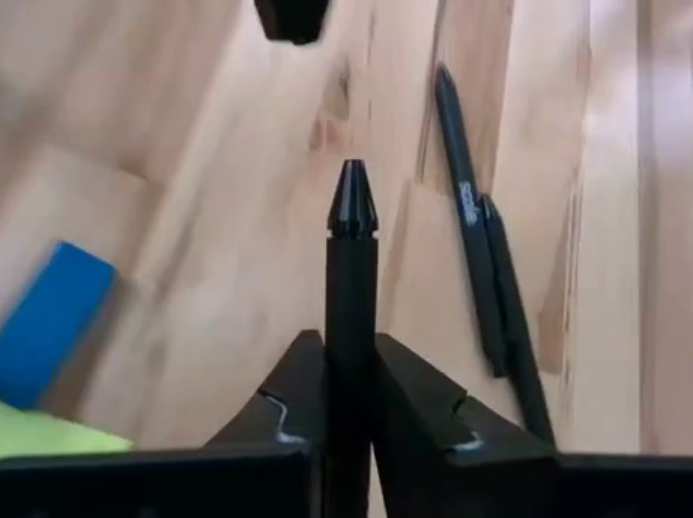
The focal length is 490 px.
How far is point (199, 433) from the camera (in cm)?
15.4
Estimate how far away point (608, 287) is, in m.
0.23
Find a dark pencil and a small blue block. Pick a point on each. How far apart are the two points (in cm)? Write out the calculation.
Dark pencil: pixel (352, 218), depth ≈ 8.8 cm
Small blue block: pixel (45, 328), depth ≈ 14.5 cm
Offset across the image ≈ 9.2 cm
Depth offset = 14.5 − 8.8 = 5.7 cm
Distance = √(offset across the image² + depth offset²) = √(9.2² + 5.7²) = 10.8 cm
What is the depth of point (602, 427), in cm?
20.2
